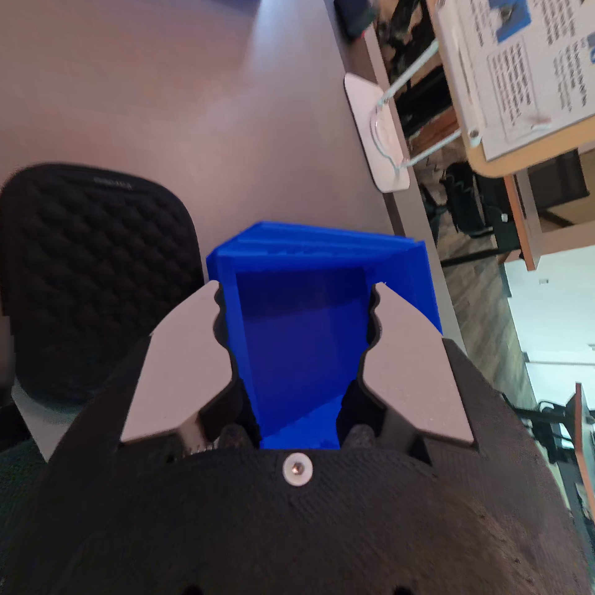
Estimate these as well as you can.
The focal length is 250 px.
Q: What depth does the camera see the spot at pixel column 161, row 77 at?
A: Depth: 0.252 m.
Q: Give me the range from the camera to the white stand @ column 376, row 135.
A: The white stand @ column 376, row 135 sits about 0.509 m away.
Q: how far is it the white stand @ column 376, row 135 to the black quilted pouch @ column 93, row 273
A: My estimate is 0.550 m.
Q: Between the spot at pixel column 587, row 302 and the spot at pixel column 161, row 77, what's the distance?
A: About 5.075 m, straight-line.
